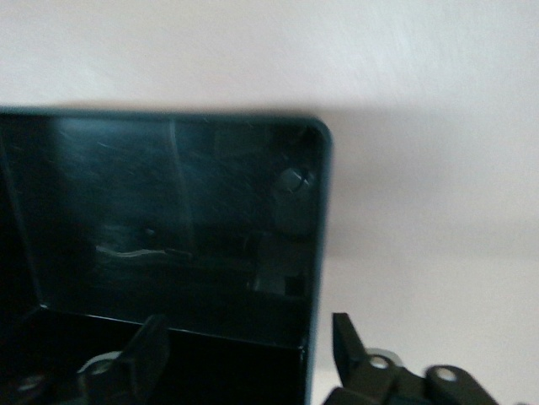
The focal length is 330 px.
Would you say the box located at (169, 212) is less than 10 cm from the gripper's fingertips? Return a boolean. Answer: False
